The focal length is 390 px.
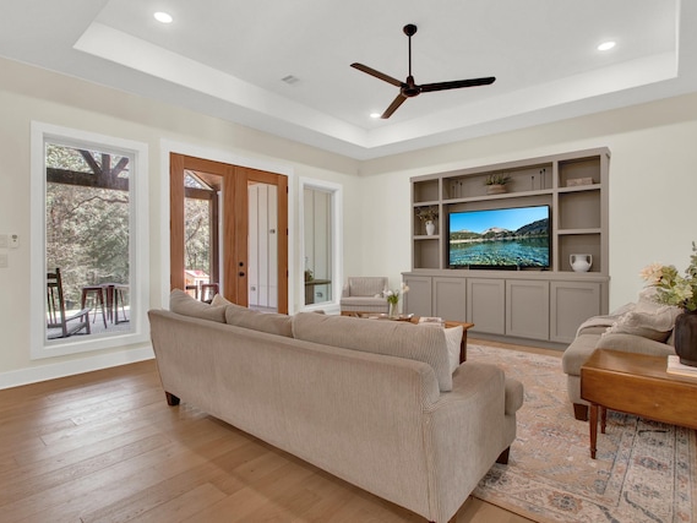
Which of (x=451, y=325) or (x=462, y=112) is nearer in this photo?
(x=451, y=325)

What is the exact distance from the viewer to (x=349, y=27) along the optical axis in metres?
3.57

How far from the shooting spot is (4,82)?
141 inches

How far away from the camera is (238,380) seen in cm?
231

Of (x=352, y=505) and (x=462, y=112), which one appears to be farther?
(x=462, y=112)

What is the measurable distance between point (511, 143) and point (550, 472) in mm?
4610

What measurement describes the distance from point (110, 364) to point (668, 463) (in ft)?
15.6

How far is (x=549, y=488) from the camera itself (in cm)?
189

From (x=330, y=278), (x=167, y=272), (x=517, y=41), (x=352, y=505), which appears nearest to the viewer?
(x=352, y=505)

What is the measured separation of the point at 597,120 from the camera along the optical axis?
482 cm

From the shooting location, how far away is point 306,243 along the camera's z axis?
21.4 feet

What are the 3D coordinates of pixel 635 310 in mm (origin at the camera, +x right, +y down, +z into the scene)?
(2126, 363, 2847)

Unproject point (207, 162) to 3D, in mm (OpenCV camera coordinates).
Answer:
(-1778, -1256, 5007)

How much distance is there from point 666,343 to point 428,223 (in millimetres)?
3899

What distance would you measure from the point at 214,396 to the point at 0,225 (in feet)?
8.96

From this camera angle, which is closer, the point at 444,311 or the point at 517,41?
the point at 517,41

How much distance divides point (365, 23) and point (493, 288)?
3488 mm

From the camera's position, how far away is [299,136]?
581cm

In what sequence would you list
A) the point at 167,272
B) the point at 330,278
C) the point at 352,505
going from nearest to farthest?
the point at 352,505 → the point at 167,272 → the point at 330,278

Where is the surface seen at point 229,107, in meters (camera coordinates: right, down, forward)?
(-1.41, -1.83, 4.69)

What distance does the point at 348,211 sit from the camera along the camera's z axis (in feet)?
23.1

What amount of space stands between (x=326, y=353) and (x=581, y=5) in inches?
140

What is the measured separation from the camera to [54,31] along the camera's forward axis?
3.18 metres
